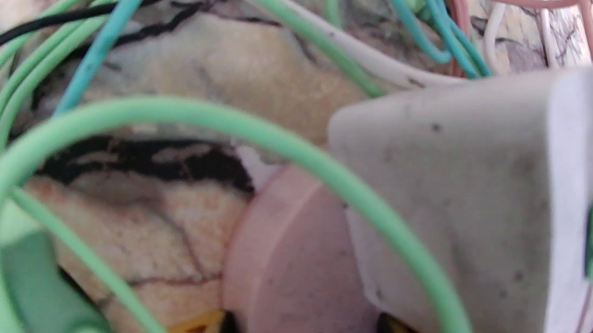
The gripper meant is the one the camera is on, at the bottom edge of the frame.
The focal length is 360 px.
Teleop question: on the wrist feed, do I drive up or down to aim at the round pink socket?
Should be up.
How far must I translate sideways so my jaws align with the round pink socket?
Estimate: 0.2 cm to the right.
